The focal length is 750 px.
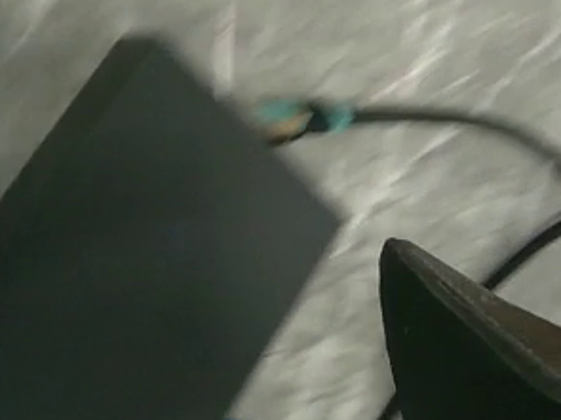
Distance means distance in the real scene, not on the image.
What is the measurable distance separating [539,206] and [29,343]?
267 mm

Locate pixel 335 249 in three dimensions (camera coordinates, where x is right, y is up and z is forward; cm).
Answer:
(2.1, -1.5, 29.9)

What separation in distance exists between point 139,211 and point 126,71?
1.59 inches

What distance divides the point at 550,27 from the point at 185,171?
22.2 centimetres

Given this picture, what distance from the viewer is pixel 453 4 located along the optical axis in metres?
0.315

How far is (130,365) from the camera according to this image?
22.1cm

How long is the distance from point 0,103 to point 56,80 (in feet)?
0.059

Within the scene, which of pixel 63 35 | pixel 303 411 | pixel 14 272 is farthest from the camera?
pixel 303 411

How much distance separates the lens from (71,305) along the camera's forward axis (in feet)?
0.674

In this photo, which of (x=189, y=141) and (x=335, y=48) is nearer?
(x=189, y=141)

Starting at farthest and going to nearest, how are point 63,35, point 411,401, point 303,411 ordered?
point 303,411 → point 63,35 → point 411,401

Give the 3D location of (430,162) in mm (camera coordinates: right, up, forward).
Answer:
(63, 21, 324)

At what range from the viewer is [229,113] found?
225mm

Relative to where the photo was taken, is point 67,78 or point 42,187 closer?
point 42,187

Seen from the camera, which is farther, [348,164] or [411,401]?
[348,164]

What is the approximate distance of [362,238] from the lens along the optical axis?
1.007 ft

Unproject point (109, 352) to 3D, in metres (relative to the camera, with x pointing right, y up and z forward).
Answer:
(-0.050, -0.041, 0.216)

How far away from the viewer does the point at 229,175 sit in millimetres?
230

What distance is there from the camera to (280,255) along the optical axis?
24.9 cm

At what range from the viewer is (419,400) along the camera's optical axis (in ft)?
0.401

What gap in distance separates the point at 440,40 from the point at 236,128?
126 mm

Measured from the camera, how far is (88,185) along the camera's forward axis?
20.1 centimetres

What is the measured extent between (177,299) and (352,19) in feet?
0.420
